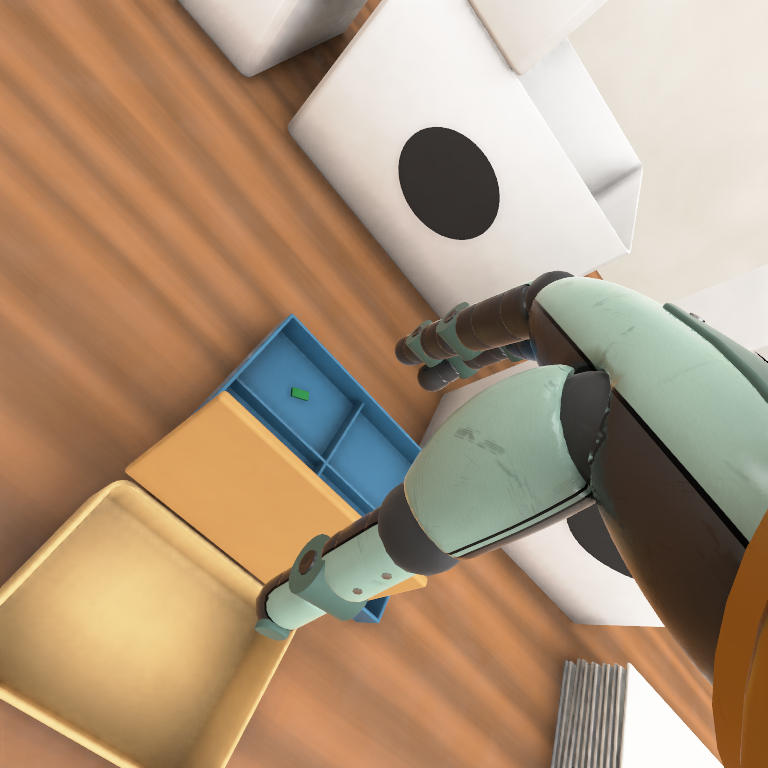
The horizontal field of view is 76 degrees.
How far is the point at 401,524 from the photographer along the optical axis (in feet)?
0.30

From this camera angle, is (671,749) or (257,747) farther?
(671,749)

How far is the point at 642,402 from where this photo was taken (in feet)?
0.22

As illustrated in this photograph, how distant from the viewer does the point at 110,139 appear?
0.37 metres

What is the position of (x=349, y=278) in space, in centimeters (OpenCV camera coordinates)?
(-3.5, -10.8, 50.0)

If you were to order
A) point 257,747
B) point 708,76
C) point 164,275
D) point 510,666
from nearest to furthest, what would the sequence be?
point 257,747, point 164,275, point 510,666, point 708,76

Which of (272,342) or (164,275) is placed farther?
(272,342)

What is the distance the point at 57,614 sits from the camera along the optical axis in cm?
26.1

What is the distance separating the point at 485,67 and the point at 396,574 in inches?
16.81

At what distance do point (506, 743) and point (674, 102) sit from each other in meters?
1.76

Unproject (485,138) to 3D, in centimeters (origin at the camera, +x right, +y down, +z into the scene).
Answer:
(8.9, -21.6, 43.0)

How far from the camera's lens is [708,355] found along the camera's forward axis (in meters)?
0.07

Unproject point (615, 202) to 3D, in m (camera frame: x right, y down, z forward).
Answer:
(0.270, -0.212, 0.569)

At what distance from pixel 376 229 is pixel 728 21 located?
1.48 m

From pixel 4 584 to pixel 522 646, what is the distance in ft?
1.47

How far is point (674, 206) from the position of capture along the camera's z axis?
1669 millimetres

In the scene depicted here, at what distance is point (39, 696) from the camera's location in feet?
0.81

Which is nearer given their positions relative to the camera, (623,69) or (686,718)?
(686,718)

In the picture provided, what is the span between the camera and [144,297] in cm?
35.1

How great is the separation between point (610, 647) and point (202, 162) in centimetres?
69.8

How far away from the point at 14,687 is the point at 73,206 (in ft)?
0.95

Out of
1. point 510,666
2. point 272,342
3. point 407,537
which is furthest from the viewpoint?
point 510,666

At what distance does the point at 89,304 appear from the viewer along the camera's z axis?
0.32m
